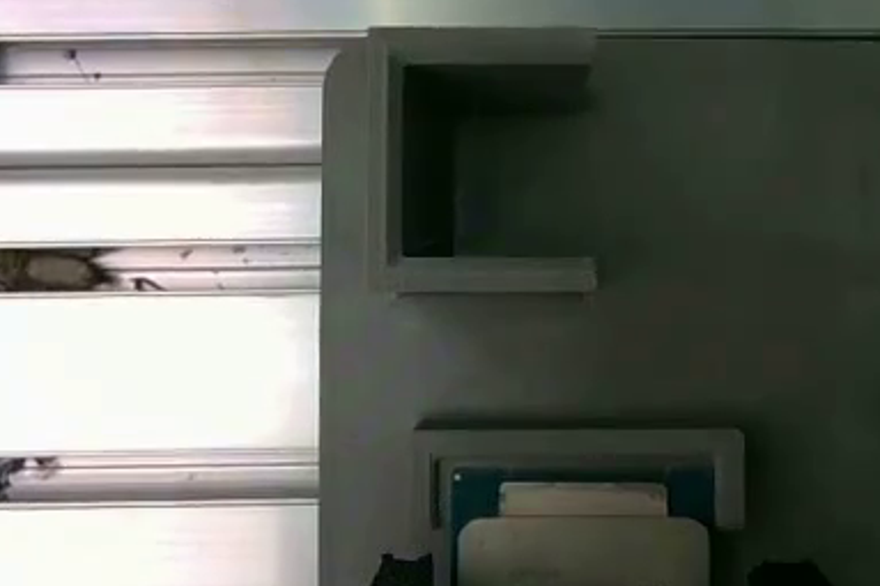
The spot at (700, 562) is 0.8 inches above the table.
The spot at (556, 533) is 0.8 inches above the table.
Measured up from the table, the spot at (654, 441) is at 0.7 inches.
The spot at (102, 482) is 0.0 inches above the table.
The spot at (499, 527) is 0.8 inches above the table.
